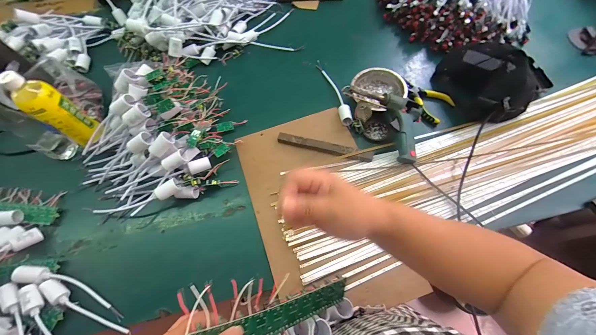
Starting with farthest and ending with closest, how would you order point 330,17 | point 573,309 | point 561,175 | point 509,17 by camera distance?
point 330,17
point 509,17
point 561,175
point 573,309

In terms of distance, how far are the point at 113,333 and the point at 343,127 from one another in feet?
2.00

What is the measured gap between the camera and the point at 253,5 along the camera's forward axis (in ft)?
2.42

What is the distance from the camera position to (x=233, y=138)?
1.982 ft

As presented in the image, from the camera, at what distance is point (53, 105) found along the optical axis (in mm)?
493

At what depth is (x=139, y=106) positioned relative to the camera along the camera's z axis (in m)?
0.49

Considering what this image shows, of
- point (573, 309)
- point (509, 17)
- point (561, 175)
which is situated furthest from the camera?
point (509, 17)

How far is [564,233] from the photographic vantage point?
3.012 feet

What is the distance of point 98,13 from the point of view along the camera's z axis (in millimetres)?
806

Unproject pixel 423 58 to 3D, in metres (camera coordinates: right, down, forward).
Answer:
(0.332, -0.291, 0.668)

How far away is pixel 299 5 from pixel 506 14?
0.54 metres

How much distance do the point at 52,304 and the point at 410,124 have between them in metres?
0.78

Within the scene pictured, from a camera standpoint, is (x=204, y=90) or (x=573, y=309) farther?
(x=204, y=90)

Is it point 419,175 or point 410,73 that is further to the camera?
point 410,73

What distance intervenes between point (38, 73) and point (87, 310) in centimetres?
54.9

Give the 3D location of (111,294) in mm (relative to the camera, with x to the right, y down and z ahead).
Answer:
(-352, 241, 475)

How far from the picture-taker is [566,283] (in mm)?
250

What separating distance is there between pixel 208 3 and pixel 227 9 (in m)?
0.05

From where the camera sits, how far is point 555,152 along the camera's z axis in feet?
1.68

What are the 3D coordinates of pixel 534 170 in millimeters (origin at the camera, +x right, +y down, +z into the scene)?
(478, 6, 508)

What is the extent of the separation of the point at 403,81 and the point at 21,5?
49.06 inches

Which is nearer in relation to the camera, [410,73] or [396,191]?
[396,191]

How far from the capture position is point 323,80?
664 millimetres
